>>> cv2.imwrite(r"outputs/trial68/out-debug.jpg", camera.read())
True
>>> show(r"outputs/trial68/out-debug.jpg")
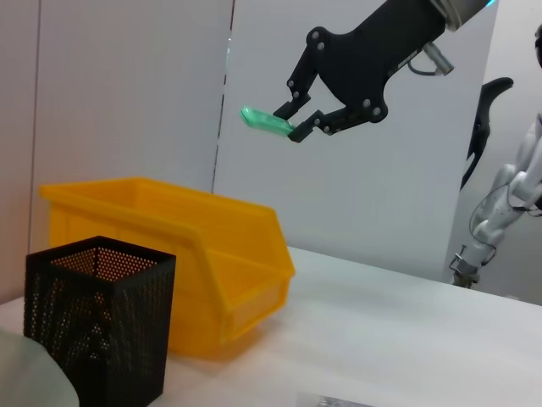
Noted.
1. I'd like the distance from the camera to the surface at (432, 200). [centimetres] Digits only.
80.3
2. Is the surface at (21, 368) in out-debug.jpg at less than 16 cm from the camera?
No.
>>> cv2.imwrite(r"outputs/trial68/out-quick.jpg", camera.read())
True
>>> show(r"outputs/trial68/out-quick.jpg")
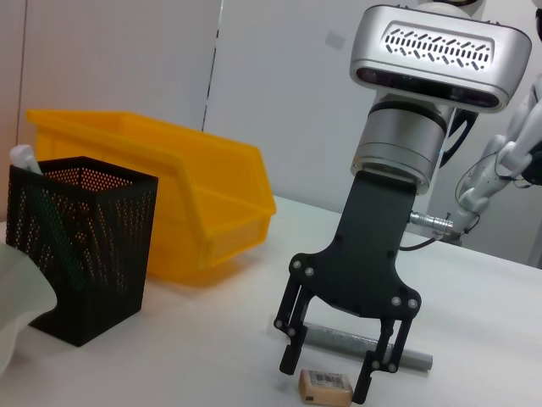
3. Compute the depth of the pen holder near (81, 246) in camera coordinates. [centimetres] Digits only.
33.4
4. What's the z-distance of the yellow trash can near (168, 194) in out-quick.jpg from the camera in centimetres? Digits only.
44.2
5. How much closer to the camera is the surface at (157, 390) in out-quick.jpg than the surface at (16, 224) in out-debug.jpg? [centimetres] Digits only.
19.5
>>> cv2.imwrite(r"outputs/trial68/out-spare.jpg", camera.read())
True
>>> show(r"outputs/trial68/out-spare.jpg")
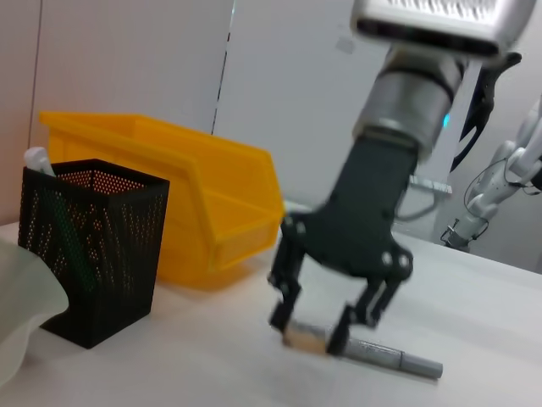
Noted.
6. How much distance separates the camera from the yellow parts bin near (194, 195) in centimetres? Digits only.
43.5
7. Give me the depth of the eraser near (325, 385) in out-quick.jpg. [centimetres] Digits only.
34.0
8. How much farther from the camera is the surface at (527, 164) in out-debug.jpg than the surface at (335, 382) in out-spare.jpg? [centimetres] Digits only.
161.9
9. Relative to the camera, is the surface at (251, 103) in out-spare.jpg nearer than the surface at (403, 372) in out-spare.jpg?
No.
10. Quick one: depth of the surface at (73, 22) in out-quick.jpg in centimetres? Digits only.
56.3
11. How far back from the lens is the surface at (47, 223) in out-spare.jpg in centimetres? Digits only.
34.4
